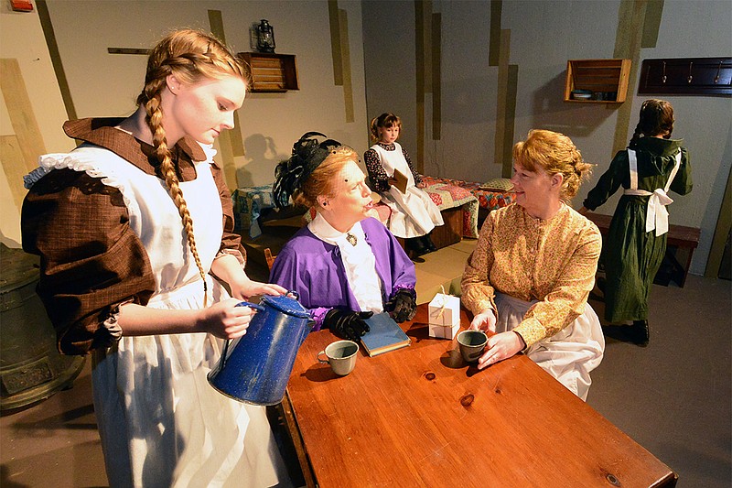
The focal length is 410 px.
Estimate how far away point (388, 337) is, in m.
1.365
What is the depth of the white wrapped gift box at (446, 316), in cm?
134.8
